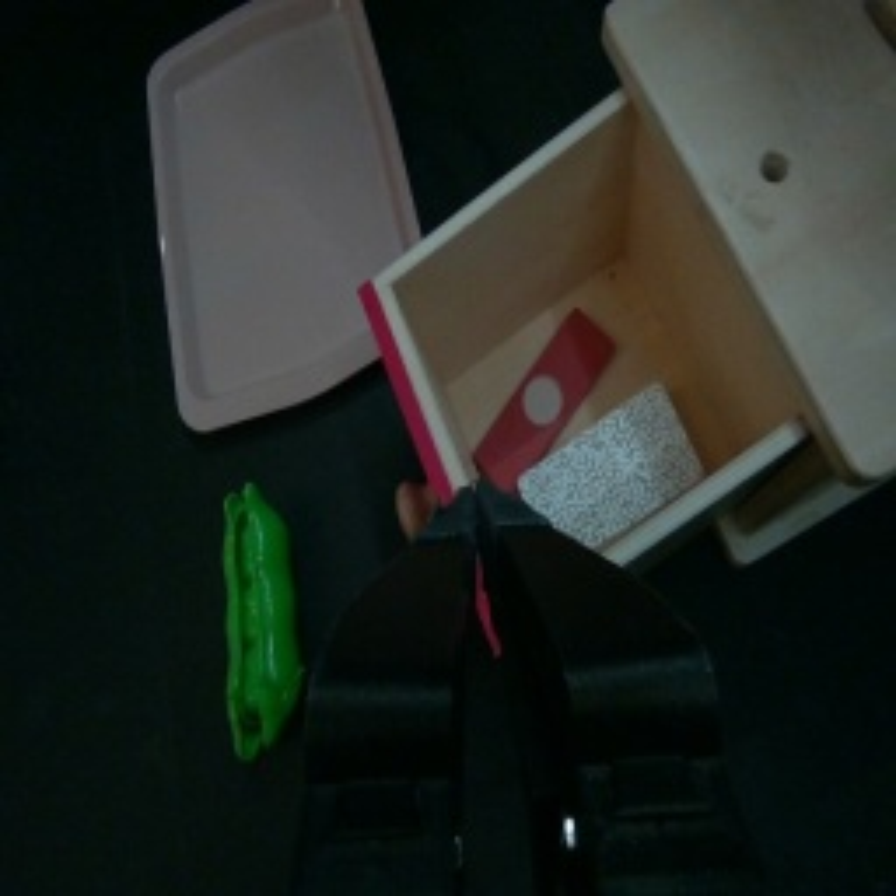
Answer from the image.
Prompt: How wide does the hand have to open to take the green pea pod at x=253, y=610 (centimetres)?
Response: 3.0 cm

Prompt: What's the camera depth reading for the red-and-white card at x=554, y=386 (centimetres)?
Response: 26.6 cm

